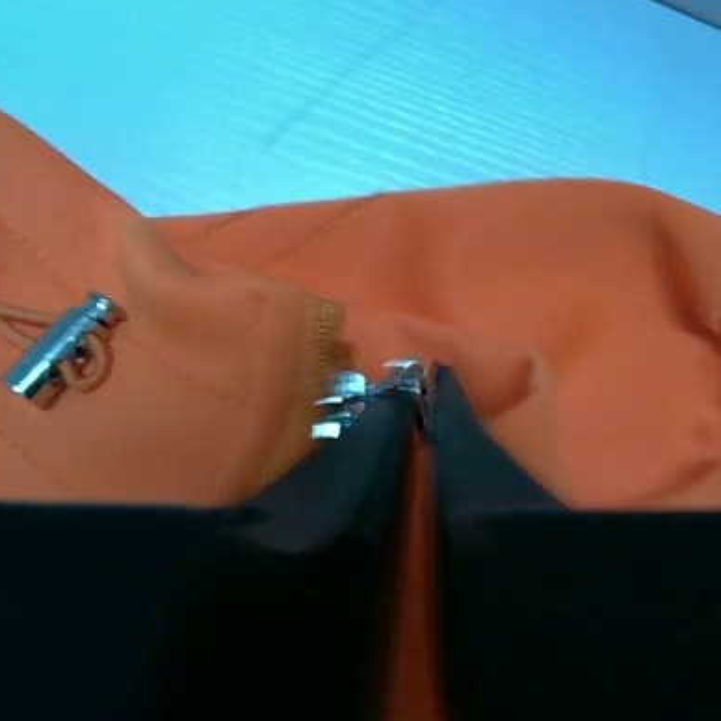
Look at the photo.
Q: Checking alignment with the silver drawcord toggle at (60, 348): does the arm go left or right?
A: Left
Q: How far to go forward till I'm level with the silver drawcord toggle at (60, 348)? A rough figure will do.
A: 0.02 meters
